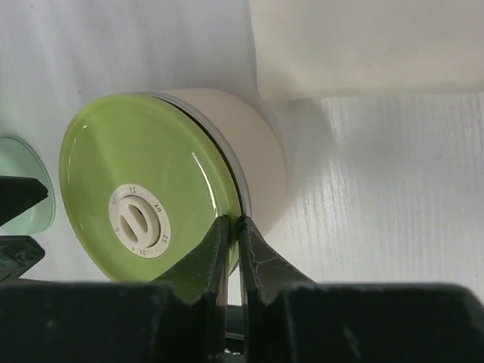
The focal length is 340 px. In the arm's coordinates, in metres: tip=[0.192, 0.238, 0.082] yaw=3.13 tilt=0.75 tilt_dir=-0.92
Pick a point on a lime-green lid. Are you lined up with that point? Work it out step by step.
Lime-green lid: pixel (128, 140)
Where the gripper would land if lowered vertically: (264, 197)
Gap right in the image ~ -0.053 m
Gap up in the image ~ 0.031 m
Image right, in the arm's axes = (cos(yaw), sin(yaw)) = (cos(3.13), sin(3.13)) = (-1.000, 0.012)
Image up, in the arm's axes = (-sin(yaw), cos(yaw)) = (-0.012, -1.000)
Move = gap right * image right + gap up * image up = -0.053 * (-1.000, 0.012) + 0.031 * (-0.012, -1.000) = (0.053, -0.032) m
Goal = tip + move = (0.192, 0.238) + (0.053, -0.032) = (0.245, 0.206) m
Distance to move = sqrt(0.053**2 + (-0.032)**2) = 0.062 m
Lined up (within 0.02 m)? 0.062 >= 0.02, so no
